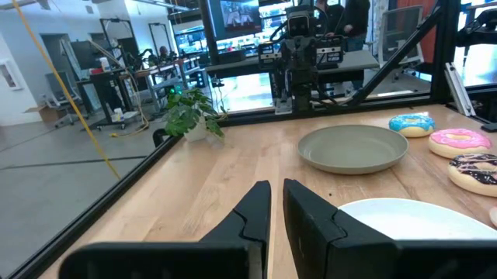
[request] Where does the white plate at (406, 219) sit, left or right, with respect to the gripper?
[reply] right
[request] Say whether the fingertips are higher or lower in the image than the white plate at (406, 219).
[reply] Higher
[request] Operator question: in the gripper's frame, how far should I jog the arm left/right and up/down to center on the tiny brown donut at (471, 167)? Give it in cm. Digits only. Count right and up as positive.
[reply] 29.0, -9.2
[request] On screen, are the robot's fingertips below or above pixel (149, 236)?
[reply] Above
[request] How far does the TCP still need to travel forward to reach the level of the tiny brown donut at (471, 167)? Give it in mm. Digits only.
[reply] 211
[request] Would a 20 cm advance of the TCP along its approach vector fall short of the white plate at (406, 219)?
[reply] No
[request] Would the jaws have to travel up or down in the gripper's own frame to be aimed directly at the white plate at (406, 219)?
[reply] down
